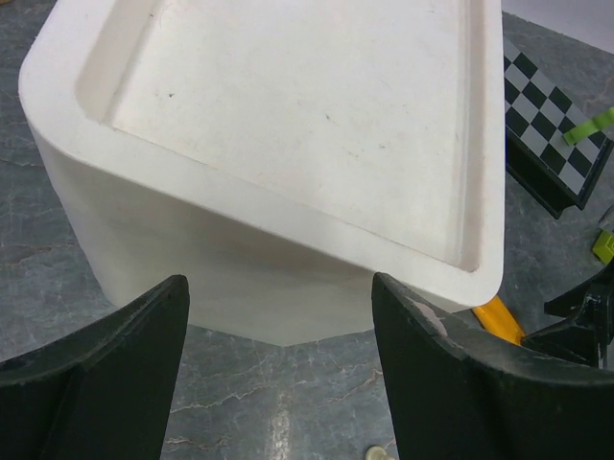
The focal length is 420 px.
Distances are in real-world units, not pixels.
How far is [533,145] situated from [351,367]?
386 millimetres

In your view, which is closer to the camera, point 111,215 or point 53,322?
point 111,215

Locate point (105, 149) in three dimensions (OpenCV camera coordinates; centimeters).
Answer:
(-5.8, -2.3, 11.6)

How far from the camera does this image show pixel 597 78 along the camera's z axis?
2.436 feet

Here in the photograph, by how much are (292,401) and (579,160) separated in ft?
1.665

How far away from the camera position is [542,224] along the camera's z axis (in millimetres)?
574

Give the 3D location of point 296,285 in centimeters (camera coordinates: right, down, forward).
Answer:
(-0.5, 2.5, 18.9)

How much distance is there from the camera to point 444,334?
9.0 cm

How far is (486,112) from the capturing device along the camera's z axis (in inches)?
8.60

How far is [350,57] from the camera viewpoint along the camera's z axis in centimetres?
20.9

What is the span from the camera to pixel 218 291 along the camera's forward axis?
226 mm

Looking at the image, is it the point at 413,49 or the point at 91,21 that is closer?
the point at 91,21

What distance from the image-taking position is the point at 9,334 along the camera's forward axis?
0.316 meters

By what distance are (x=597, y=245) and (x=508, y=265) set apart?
16.2cm

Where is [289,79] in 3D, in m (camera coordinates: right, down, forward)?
(-0.009, -0.070, 0.191)

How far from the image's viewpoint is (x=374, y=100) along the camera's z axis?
206mm

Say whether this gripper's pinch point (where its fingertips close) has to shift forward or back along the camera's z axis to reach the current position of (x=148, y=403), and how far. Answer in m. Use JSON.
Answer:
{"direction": "back", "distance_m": 0.049}

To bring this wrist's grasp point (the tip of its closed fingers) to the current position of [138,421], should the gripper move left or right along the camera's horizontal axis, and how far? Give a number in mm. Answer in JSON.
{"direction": "left", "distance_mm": 29}

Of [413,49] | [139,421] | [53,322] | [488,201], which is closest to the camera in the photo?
[139,421]

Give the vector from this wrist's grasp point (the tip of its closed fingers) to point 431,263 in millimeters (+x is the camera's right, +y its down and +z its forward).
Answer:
(60, -6, 20)

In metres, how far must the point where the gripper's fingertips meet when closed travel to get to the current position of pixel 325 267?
0.020

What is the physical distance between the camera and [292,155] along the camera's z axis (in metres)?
0.179

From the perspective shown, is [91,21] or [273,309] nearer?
[91,21]

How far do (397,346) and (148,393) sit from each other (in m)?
0.067

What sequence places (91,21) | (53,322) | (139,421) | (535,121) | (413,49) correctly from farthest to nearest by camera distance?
(535,121) > (53,322) > (413,49) > (91,21) > (139,421)

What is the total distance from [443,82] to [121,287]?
226mm

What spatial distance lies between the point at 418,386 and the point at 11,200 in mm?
382
